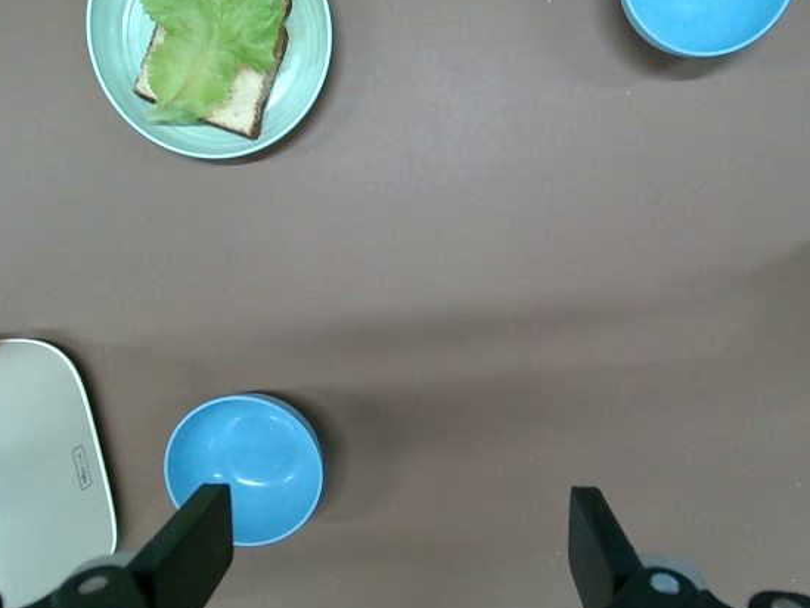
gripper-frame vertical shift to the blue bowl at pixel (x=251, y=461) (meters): 0.135 down
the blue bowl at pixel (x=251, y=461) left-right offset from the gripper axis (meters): 0.165 to the left
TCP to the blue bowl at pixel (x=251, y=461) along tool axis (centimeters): 35.3
